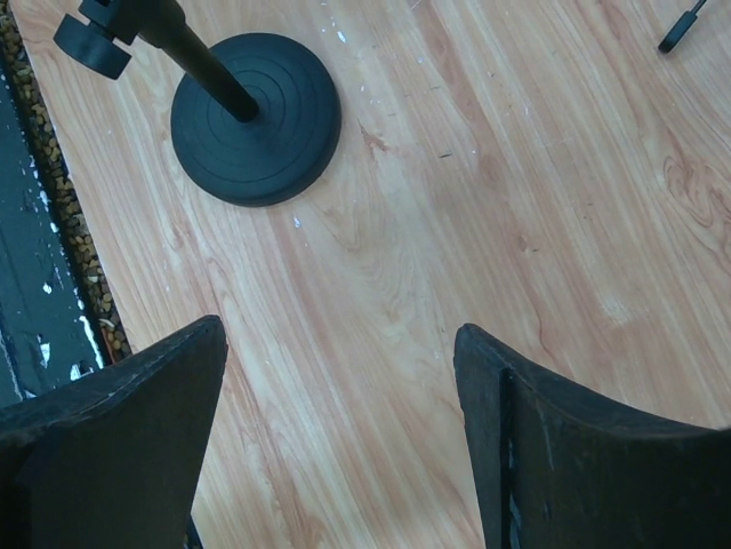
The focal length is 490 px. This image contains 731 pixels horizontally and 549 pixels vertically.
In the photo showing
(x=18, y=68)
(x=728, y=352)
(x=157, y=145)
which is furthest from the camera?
(x=18, y=68)

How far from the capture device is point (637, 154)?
29.4 cm

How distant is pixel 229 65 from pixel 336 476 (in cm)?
26.8

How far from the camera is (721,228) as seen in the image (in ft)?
0.938

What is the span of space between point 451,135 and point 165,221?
0.197 metres

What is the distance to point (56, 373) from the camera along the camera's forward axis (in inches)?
13.04

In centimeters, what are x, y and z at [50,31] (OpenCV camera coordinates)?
(-22.8, -17.6, 34.6)

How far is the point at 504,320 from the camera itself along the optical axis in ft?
0.977

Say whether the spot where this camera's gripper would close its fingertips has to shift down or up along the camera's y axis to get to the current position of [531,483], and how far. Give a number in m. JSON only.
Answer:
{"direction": "down", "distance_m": 0.018}

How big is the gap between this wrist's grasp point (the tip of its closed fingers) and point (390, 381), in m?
0.164

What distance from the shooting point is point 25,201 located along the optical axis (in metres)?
0.343

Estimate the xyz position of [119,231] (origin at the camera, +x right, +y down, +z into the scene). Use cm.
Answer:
(-16.9, -2.9, 33.1)

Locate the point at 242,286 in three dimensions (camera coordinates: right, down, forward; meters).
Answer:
(-0.080, 0.008, 0.318)

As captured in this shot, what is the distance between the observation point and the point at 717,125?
0.289 m

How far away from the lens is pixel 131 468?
0.089 metres

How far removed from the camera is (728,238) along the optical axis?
0.285 meters

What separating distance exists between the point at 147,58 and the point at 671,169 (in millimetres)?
347

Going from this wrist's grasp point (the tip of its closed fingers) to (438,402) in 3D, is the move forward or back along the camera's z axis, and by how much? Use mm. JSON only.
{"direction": "forward", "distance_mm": 151}

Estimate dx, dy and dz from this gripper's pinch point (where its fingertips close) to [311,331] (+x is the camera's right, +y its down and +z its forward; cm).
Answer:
(-2.6, 1.9, 16.2)

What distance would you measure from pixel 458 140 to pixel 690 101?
0.137 meters

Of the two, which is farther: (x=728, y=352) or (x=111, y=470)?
(x=728, y=352)

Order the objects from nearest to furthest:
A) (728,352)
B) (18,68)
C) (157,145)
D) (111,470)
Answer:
(111,470) → (728,352) → (157,145) → (18,68)

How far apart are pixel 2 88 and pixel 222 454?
0.307 metres

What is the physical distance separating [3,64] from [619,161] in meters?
0.432

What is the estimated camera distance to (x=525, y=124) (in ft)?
0.992

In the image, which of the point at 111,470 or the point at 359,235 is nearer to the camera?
the point at 111,470

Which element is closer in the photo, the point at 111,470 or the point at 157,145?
the point at 111,470
